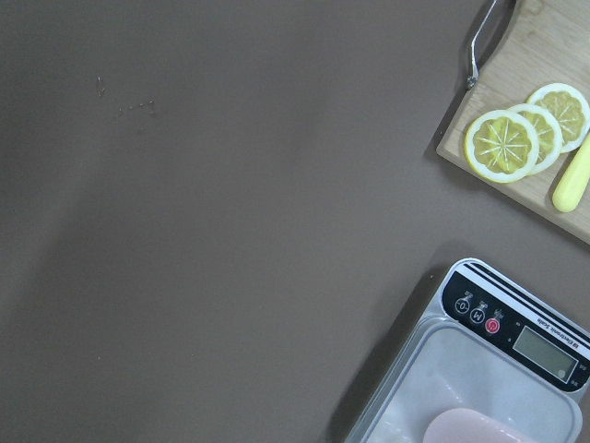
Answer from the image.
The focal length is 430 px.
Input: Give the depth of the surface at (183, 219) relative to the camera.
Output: 0.342 m
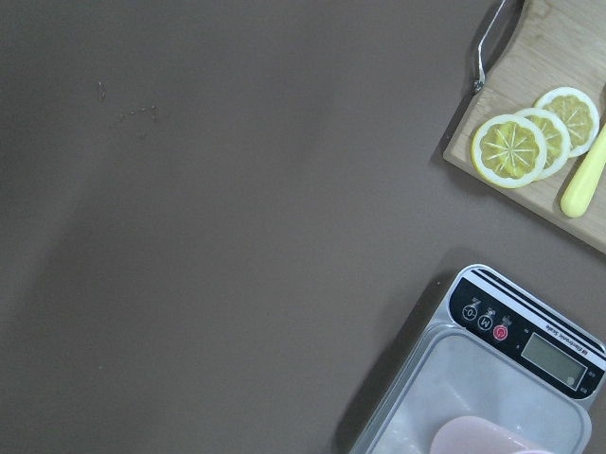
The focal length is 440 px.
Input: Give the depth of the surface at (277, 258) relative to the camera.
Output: 0.350 m
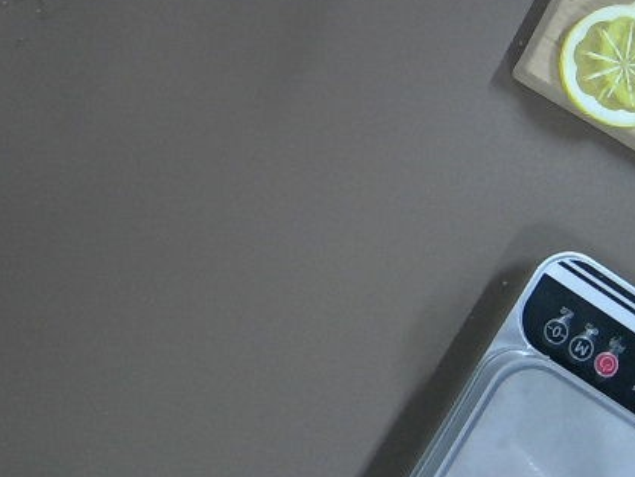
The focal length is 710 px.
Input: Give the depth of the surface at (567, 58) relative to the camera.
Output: 0.340 m
